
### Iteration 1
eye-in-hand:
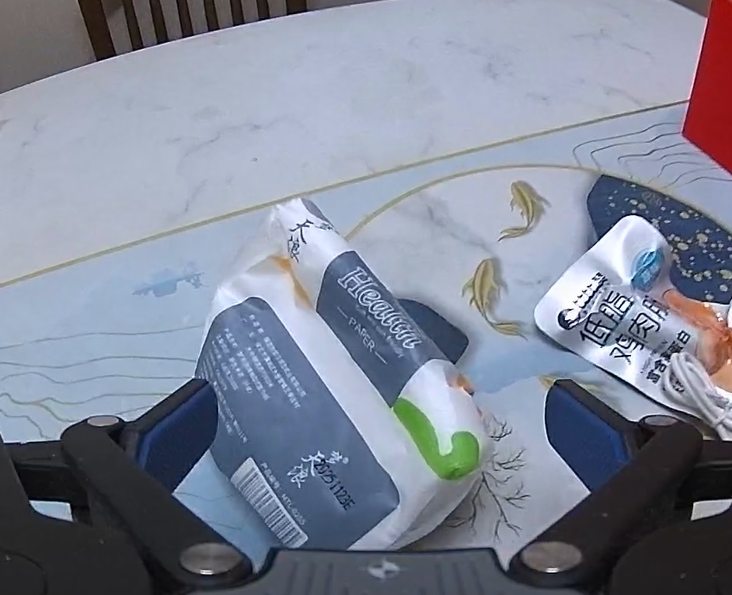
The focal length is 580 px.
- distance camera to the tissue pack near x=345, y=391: 17.8 centimeters
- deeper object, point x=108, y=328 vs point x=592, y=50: point x=592, y=50

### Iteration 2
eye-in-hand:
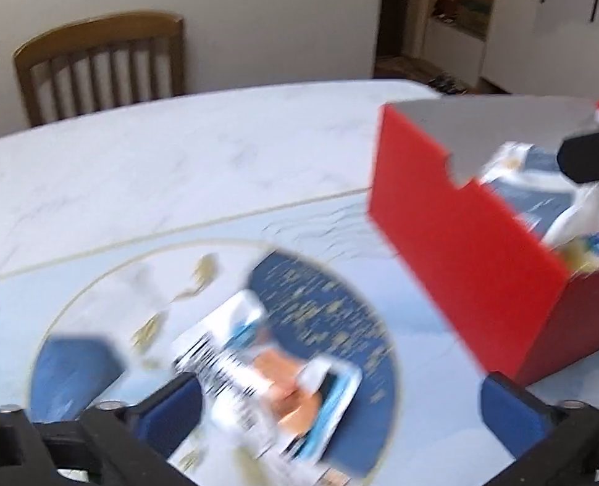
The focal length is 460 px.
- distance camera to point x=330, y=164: 48.2 centimeters
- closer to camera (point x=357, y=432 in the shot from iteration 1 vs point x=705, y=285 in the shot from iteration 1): point x=357, y=432 in the shot from iteration 1
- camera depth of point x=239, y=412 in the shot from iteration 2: 24.9 centimeters
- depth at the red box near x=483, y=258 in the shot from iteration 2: 25.9 centimeters
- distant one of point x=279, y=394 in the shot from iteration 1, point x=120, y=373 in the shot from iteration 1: point x=120, y=373 in the shot from iteration 1
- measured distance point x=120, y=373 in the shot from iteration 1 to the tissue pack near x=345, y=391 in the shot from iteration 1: 12.3 centimeters
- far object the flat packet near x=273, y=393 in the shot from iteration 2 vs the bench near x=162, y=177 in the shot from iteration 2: the bench
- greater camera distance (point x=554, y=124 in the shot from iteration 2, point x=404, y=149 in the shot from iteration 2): point x=554, y=124 in the shot from iteration 2
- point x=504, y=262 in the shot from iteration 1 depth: 28.0 centimeters
